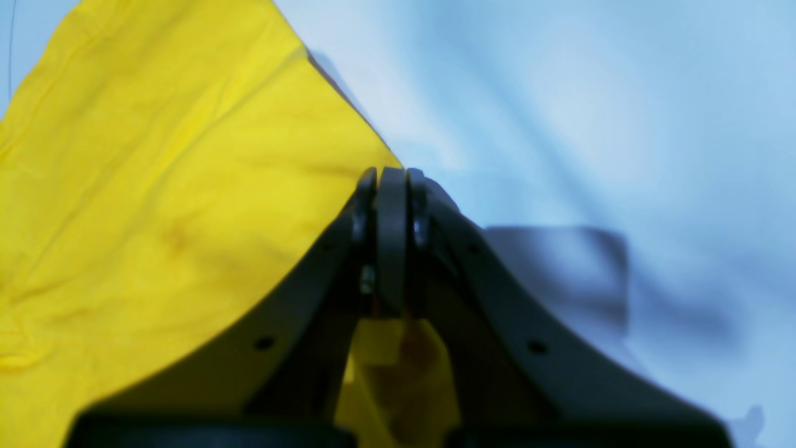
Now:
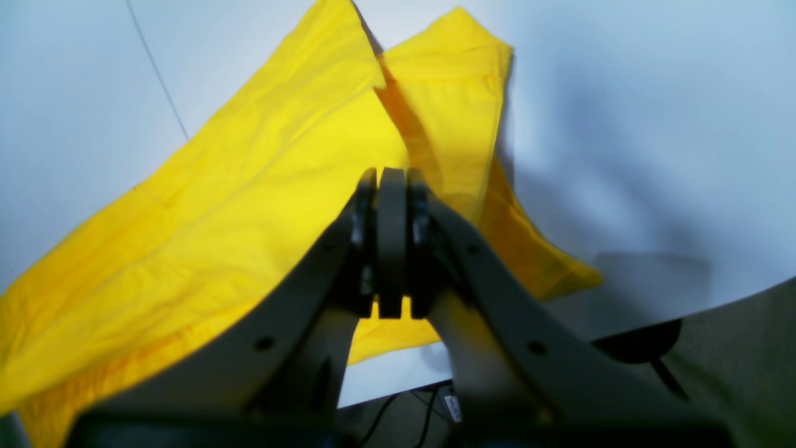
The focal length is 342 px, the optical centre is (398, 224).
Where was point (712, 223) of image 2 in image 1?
out of view
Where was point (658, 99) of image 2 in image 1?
out of view
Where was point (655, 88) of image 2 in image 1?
out of view
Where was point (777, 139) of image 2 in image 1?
out of view
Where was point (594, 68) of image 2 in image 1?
out of view
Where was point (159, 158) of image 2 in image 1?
out of view
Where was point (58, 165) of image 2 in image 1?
out of view
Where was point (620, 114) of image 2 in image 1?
out of view
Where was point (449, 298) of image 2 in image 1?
on the gripper
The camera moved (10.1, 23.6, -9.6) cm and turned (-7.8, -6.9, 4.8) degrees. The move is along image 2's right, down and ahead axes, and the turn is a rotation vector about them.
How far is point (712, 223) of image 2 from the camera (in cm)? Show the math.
In image 1: out of view, so can't triangulate
Depth ≈ 16.7 cm
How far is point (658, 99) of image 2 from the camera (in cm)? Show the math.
In image 1: out of view, so can't triangulate
Depth ≈ 16.9 cm
